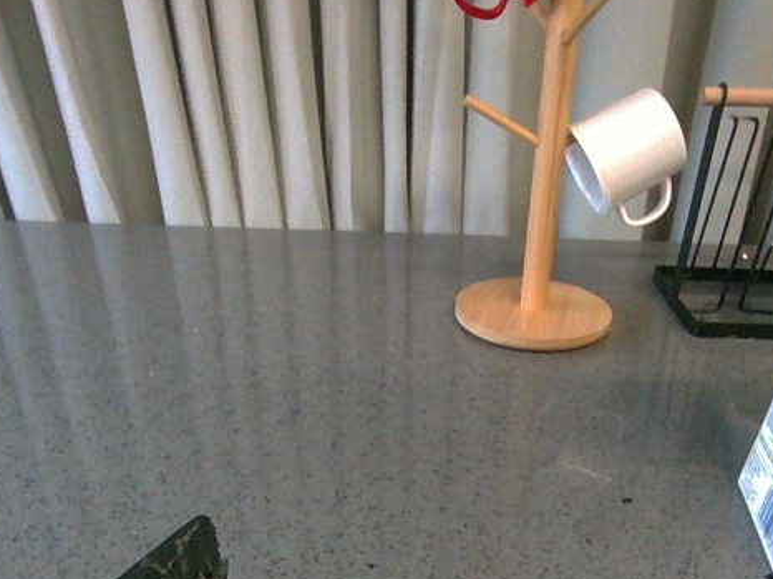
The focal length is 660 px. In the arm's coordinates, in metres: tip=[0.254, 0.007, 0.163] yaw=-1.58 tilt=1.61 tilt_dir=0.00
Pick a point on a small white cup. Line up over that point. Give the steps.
Small white cup: pixel (626, 153)
Spot straight below the gripper: below the image
Error right in the image ≈ 0.127 m
Error up in the image ≈ 0.395 m
Image right, in the arm's axes = (cos(yaw), sin(yaw)) = (cos(-1.58), sin(-1.58)) = (-0.009, -1.000)
Image up, in the arm's axes = (-sin(yaw), cos(yaw)) = (1.000, -0.009)
Move = error right · image right + error up · image up = 0.127 · (-0.009, -1.000) + 0.395 · (1.000, -0.009) = (0.394, -0.131) m
Goal = tip + move = (0.254, 0.007) + (0.394, -0.131) = (0.648, -0.124) m
Distance to move = √(0.394² + (-0.131)²) = 0.415 m
Lined up already (within 0.02 m)? 0.415 ≥ 0.02, so no
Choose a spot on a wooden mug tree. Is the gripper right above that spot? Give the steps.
Wooden mug tree: pixel (543, 163)
Spot straight below the gripper: below the image
Error right in the image ≈ 0.074 m
Error up in the image ≈ 0.410 m
Image right, in the arm's axes = (cos(yaw), sin(yaw)) = (cos(-1.58), sin(-1.58)) = (-0.009, -1.000)
Image up, in the arm's axes = (-sin(yaw), cos(yaw)) = (1.000, -0.009)
Move = error right · image right + error up · image up = 0.074 · (-0.009, -1.000) + 0.410 · (1.000, -0.009) = (0.409, -0.078) m
Goal = tip + move = (0.254, 0.007) + (0.409, -0.078) = (0.663, -0.071) m
Distance to move = √(0.409² + (-0.078)²) = 0.416 m
Lined up (within 0.02 m)? 0.416 ≥ 0.02, so no
